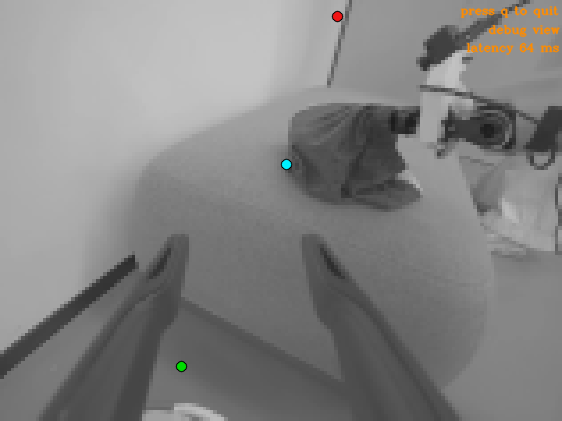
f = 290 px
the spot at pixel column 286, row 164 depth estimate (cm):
42.3
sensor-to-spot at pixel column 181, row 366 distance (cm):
51.1
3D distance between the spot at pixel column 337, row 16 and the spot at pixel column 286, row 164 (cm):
137.2
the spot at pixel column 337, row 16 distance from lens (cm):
142.1
